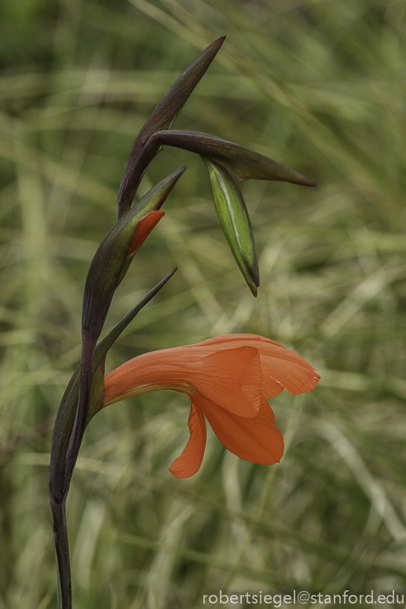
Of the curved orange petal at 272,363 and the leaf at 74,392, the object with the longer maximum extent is the leaf.
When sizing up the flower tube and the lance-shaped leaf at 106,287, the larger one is the lance-shaped leaf.
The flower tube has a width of 1.8 inches.
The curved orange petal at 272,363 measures 0.7 inches across.
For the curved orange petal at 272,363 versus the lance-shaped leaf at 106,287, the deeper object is the curved orange petal.
